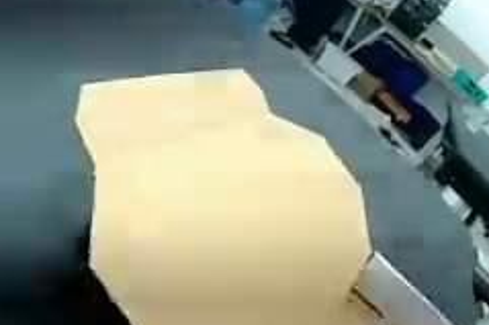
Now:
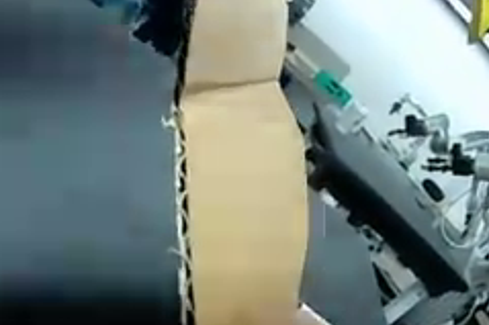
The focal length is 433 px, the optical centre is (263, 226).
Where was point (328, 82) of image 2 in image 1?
[466, 82]
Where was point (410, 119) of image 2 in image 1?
out of view
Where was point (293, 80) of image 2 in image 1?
[432, 79]
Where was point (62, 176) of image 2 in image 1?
hidden
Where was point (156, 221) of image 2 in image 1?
hidden
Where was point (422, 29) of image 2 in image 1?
out of view
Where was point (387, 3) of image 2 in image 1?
out of view
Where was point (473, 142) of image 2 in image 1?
out of view
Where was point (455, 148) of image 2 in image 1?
out of view
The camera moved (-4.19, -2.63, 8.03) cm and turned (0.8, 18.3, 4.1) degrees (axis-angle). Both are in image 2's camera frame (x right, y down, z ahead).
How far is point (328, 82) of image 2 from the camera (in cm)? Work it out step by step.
Same point in image 1: (466, 82)
Lens distortion: too large to triangulate
Estimated depth ≈ 427.7 cm
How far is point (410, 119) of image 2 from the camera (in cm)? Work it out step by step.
Same point in image 1: out of view, so can't triangulate
Estimated depth ≈ 204.1 cm
